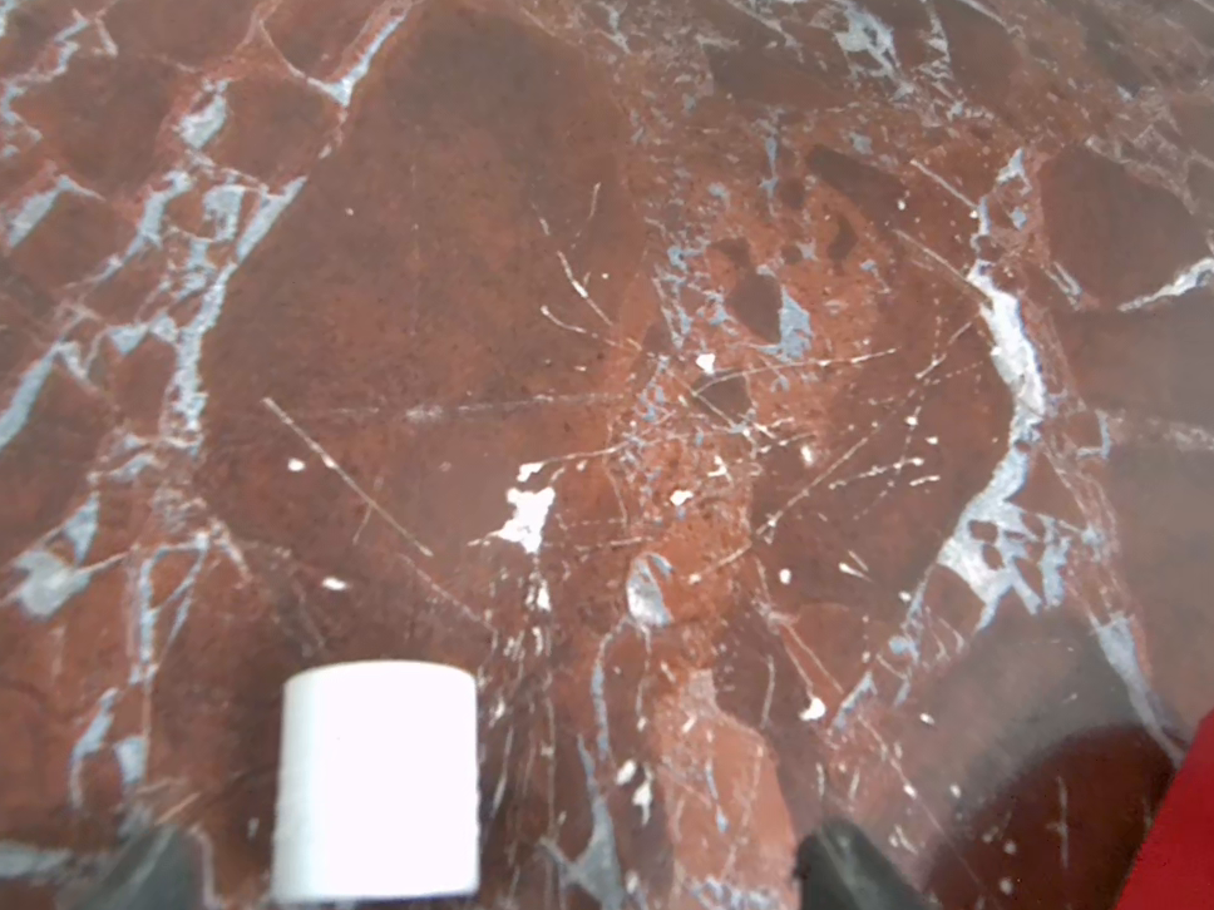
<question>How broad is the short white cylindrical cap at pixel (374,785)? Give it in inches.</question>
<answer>About 0.9 inches.</answer>
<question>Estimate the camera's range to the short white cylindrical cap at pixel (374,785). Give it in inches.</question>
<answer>Depth: 3.6 inches.</answer>
